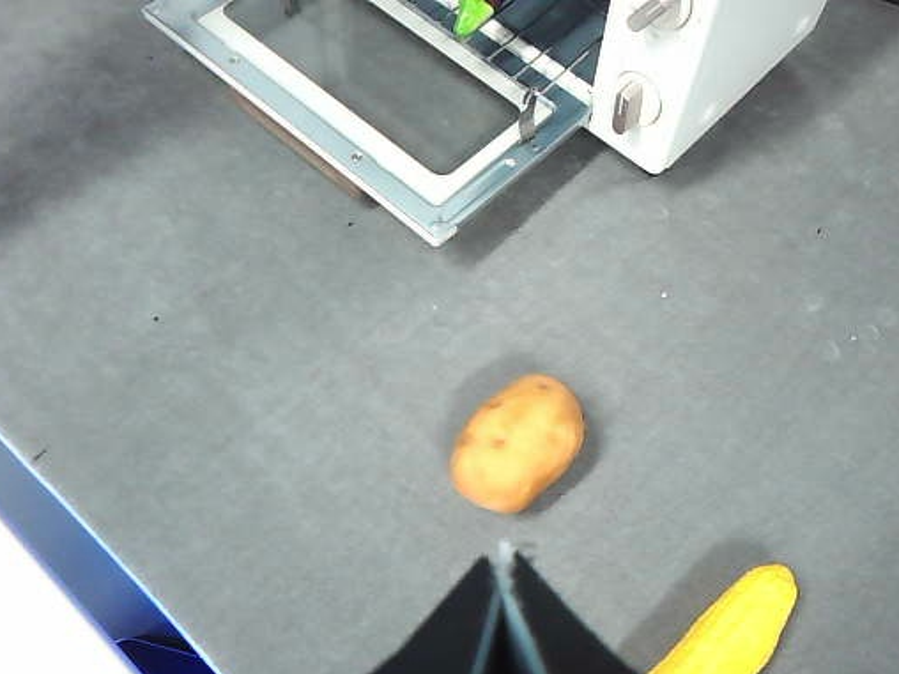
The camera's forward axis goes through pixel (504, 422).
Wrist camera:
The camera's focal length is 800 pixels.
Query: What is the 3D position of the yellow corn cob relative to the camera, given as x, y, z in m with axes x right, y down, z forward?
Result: (0.113, 0.122, 0.418)
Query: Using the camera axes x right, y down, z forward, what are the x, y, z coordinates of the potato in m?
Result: (0.010, 0.009, 0.449)
